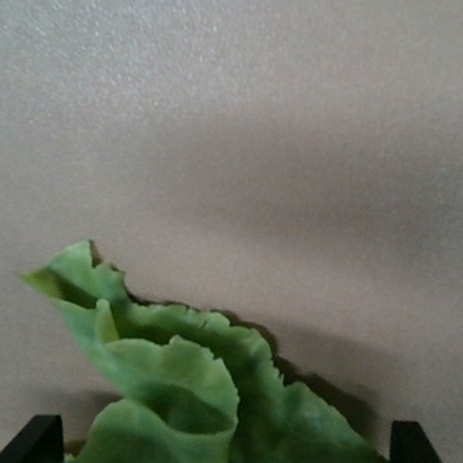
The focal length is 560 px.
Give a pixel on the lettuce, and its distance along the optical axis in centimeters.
214,459, 14 centimeters
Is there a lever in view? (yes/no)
no
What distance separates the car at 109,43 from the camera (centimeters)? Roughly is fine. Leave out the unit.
not found
